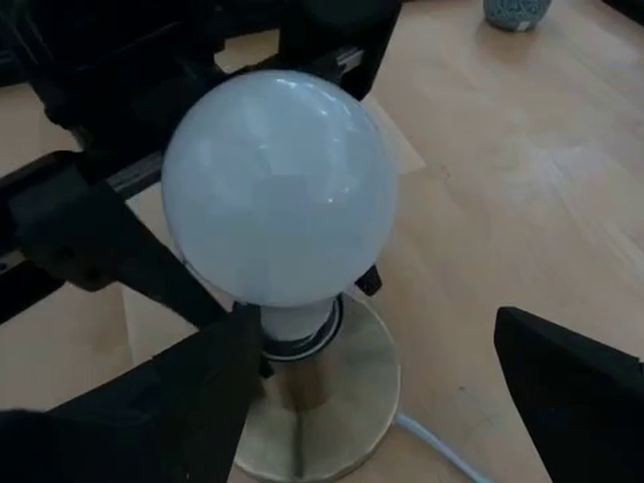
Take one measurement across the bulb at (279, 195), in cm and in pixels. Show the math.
Physical size ≈ 5.6 cm
Endpoints: (279, 71), (279, 306)
Apparent size = 306 − 71 = 235 px
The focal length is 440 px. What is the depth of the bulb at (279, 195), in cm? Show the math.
Depth = focal length × physical size ÷ apparent size = 440 × 5.6 ÷ 235 = 10.5 cm
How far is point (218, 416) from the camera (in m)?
0.077
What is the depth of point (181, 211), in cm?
10.1
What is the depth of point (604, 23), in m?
0.441
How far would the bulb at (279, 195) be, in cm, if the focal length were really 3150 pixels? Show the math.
Depth = focal length × physical size ÷ apparent size = 3150 × 5.6 ÷ 235 = 75.1 cm
